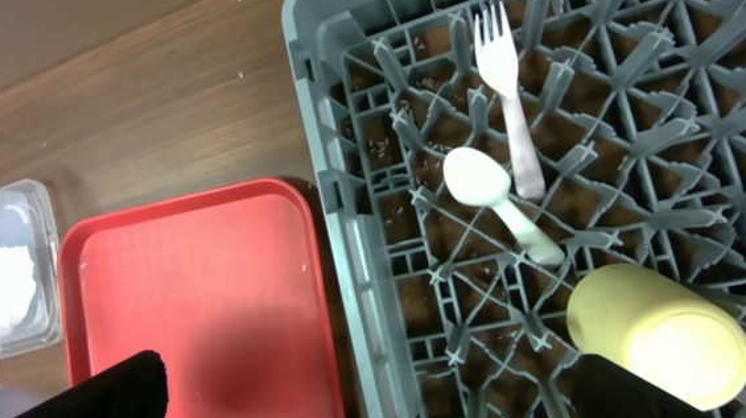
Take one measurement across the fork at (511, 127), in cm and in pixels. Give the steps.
True span ≈ 13.6 cm
Edges: (485, 6), (527, 198)
Span in pixels = √((527 - 485)² + (198 - 6)²) = 197 px
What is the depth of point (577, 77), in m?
0.331
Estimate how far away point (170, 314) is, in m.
0.425
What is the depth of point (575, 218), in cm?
32.9
